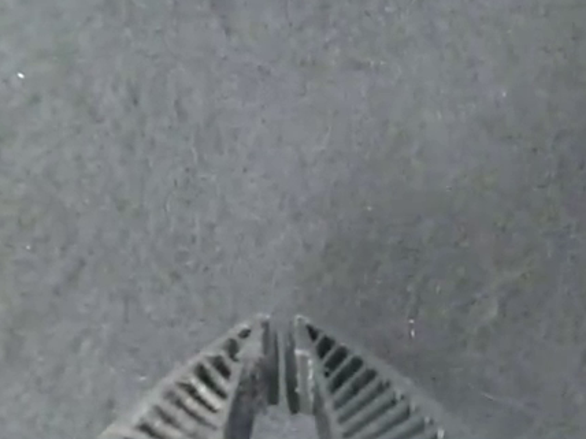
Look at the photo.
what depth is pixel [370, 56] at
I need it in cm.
14.3 centimeters.

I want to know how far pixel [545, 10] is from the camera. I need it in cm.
14.0 centimeters.

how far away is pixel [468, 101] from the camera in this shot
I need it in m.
0.141 meters.

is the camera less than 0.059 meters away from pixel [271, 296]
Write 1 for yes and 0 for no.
0

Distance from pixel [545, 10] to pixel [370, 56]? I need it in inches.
1.6 inches.

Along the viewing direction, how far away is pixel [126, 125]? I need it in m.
0.146 meters.

